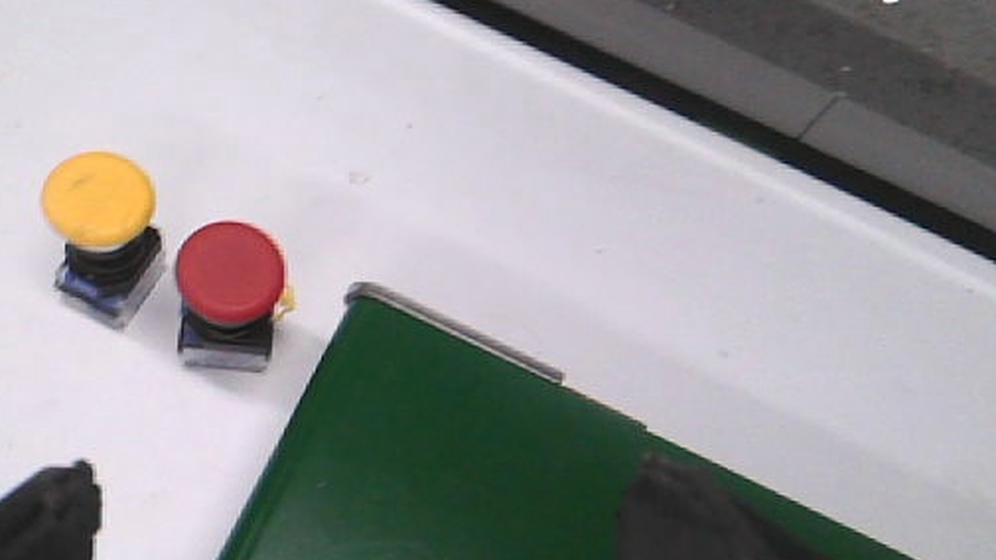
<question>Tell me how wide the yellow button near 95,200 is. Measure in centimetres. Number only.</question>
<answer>4</answer>
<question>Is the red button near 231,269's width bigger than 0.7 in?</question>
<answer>Yep.</answer>
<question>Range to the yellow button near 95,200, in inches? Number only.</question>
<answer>13</answer>
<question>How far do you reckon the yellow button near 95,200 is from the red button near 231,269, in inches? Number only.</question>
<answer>2</answer>
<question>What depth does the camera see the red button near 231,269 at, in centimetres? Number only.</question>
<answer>33</answer>
